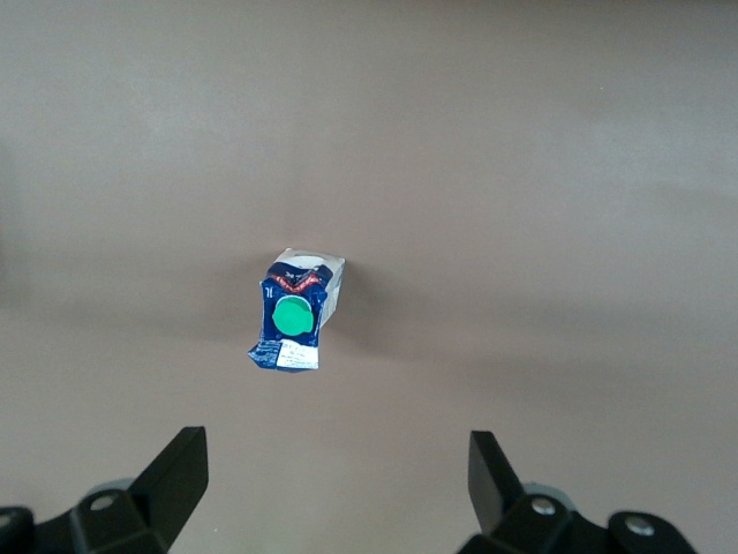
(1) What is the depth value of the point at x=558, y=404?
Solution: I'd say 23.4 in.
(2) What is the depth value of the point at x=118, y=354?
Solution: I'd say 23.4 in.
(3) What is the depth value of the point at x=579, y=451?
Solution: I'd say 24.0 in.
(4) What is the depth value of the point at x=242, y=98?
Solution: I'd say 20.8 in.
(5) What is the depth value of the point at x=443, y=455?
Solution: I'd say 24.2 in.
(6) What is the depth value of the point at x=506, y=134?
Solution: I'd say 20.8 in.
